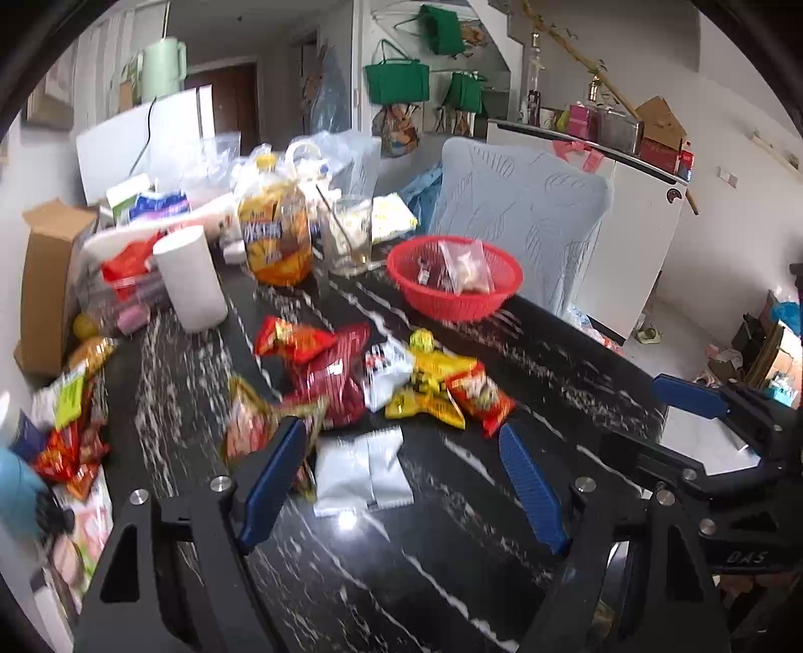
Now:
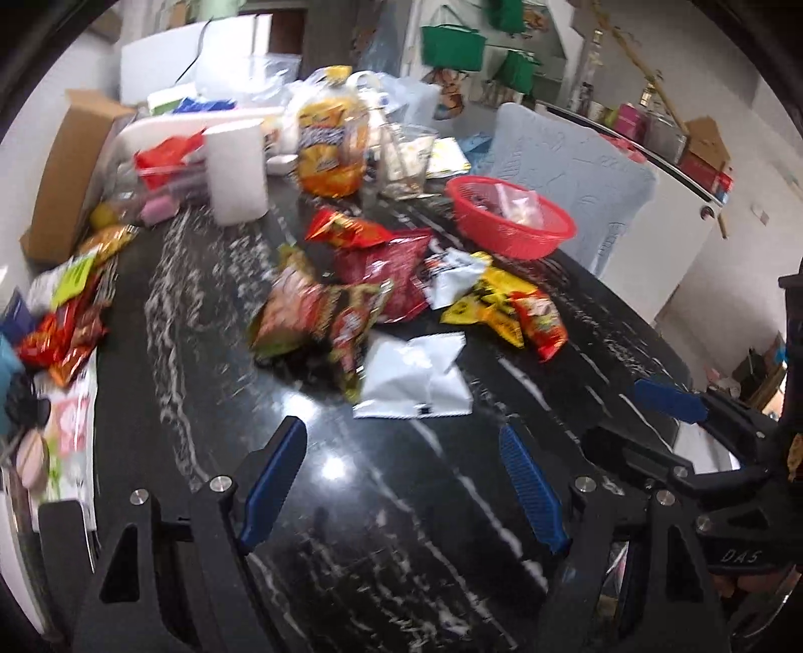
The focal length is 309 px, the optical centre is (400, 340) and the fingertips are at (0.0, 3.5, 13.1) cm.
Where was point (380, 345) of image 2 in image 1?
[327, 453]
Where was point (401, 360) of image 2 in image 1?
[344, 466]
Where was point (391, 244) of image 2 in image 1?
[327, 352]
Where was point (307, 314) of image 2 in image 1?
[257, 443]
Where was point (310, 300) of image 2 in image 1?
[257, 431]
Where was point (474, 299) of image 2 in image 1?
[410, 391]
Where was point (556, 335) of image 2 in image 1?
[497, 409]
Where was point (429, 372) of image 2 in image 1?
[369, 474]
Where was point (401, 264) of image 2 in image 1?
[336, 374]
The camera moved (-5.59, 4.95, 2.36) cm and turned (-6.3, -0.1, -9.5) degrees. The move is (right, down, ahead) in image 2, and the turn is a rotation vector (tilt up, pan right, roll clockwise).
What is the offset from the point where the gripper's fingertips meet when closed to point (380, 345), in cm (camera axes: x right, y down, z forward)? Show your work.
In image 1: (327, 453)
Lens distortion: too large to triangulate
Depth ≈ 20.7 cm
Right of the camera = (x - centre x) * depth / focal length = (380 - 400) * 20.7 / 309 = -1.3 cm
Down from the camera = (y - centre y) * depth / focal length = (345 - 340) * 20.7 / 309 = 0.3 cm
Offset = (right, down, depth) - fingertips = (-1.3, 0.3, 20.7) - (0.0, 3.5, 13.1) = (-1.3, -3.2, 7.6) cm
Between the fingers? no
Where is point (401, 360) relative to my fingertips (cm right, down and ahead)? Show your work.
In image 1: (344, 466)
Lens distortion: too large to triangulate
Depth ≈ 20.1 cm
Right of the camera = (x - centre x) * depth / focal length = (401 - 400) * 20.1 / 309 = 0.1 cm
Down from the camera = (y - centre y) * depth / focal length = (360 - 340) * 20.1 / 309 = 1.3 cm
Offset = (right, down, depth) - fingertips = (0.1, 1.3, 20.1) - (0.0, 3.5, 13.1) = (0.1, -2.2, 7.0) cm
Between the fingers? no
